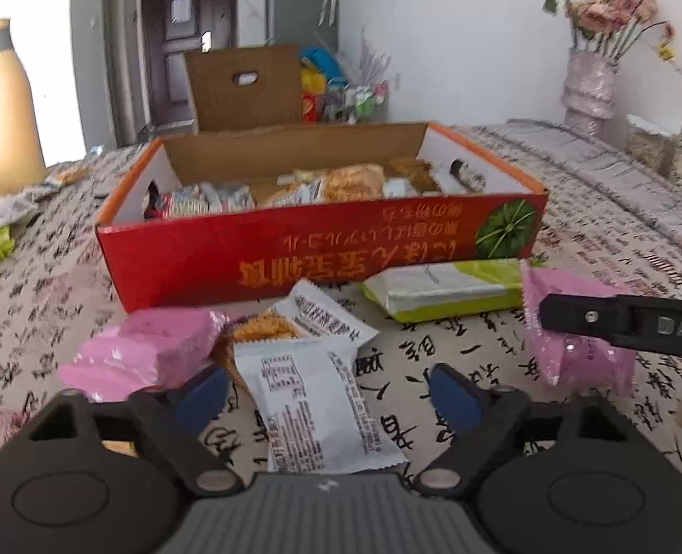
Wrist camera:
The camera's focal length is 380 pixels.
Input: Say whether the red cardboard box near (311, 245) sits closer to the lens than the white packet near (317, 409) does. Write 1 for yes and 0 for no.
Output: 0
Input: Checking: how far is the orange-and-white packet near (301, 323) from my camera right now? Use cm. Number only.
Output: 21.8
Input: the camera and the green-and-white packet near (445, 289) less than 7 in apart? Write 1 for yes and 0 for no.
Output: 0
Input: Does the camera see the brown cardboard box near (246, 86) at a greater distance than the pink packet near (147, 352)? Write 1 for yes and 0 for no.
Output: 1
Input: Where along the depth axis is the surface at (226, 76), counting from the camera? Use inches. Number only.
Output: 40.6
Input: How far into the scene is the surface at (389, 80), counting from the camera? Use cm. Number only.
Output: 191.4
